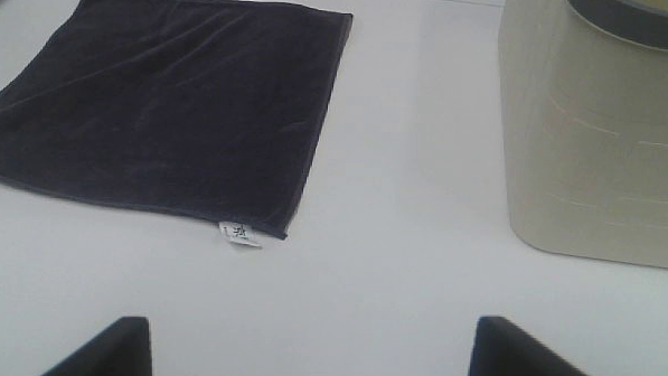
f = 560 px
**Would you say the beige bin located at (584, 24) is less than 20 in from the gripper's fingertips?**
yes

